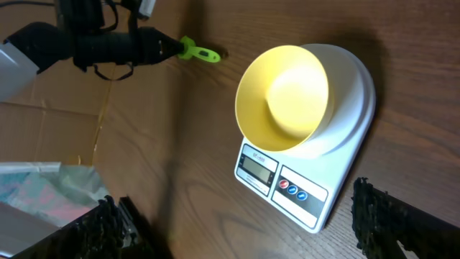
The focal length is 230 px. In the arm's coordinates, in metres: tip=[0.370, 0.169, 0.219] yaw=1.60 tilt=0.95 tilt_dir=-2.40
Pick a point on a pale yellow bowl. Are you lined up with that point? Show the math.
Pale yellow bowl: at (283, 103)
Spot straight below the gripper: (366, 195)
Error right in the image ≈ -0.072 m
Error up in the image ≈ 0.113 m
Image right, in the arm's axes = (cos(yaw), sin(yaw)) = (cos(1.60), sin(1.60)) = (-0.029, 1.000)
Image up, in the arm's axes = (-sin(yaw), cos(yaw)) = (-1.000, -0.029)
Move = error right · image right + error up · image up = -0.072 · (-0.029, 1.000) + 0.113 · (-1.000, -0.029) = (-0.111, -0.075) m
New position = tip + move = (0.370, 0.169) + (-0.111, -0.075) = (0.259, 0.094) m
Distance to move = √((-0.111)² + (-0.075)²) = 0.134 m
Lined up (within 0.02 m)? 0.134 ≥ 0.02, so no
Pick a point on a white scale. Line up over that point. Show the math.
White scale: at (296, 177)
Spot straight below the gripper: (366, 195)
Error right in the image ≈ -0.072 m
Error up in the image ≈ 0.020 m
Image right, in the arm's axes = (cos(yaw), sin(yaw)) = (cos(1.60), sin(1.60)) = (-0.029, 1.000)
Image up, in the arm's axes = (-sin(yaw), cos(yaw)) = (-1.000, -0.029)
Move = error right · image right + error up · image up = -0.072 · (-0.029, 1.000) + 0.020 · (-1.000, -0.029) = (-0.018, -0.073) m
New position = tip + move = (0.370, 0.169) + (-0.018, -0.073) = (0.352, 0.096) m
Distance to move = √((-0.018)² + (-0.073)²) = 0.075 m
Lined up to begin with (within 0.02 m)? 0.075 ≥ 0.02, so no
